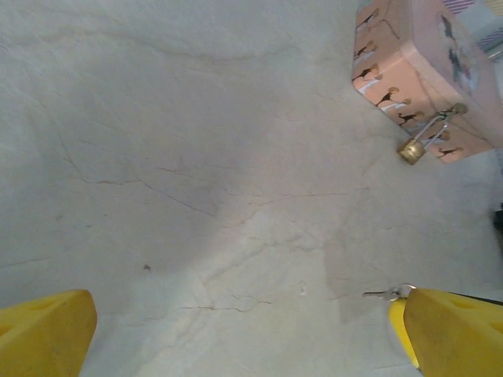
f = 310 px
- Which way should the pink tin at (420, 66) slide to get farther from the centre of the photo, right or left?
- right
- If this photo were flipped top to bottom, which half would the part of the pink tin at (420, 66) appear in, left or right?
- right
